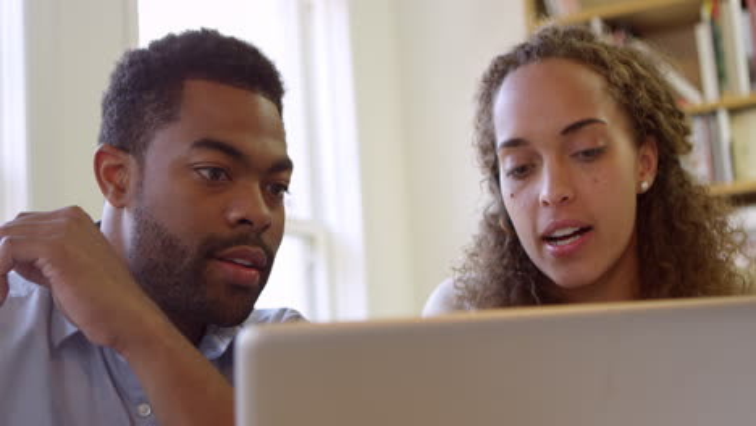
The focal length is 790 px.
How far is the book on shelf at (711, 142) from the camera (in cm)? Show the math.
Opposite edges: (708, 113), (708, 184)
True span ~ 21.4 cm
Span in the image = 184 - 113 = 71 px
Distance = focal length * true span / span in the image = 790 * 21.4 / 71 = 238.1 cm
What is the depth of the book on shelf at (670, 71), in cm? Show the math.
Opposite edges: (631, 40), (700, 103)
True span ~ 28.2 cm
Span in the image = sqrt((700 - 631)**2 + (103 - 40)**2) = 93 px
Distance = focal length * true span / span in the image = 790 * 28.2 / 93 = 239.5 cm
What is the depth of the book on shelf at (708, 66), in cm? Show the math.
Opposite edges: (701, 20), (712, 102)
True span ~ 25.0 cm
Span in the image = sqrt((712 - 701)**2 + (102 - 20)**2) = 83 px
Distance = focal length * true span / span in the image = 790 * 25.0 / 83 = 238.0 cm
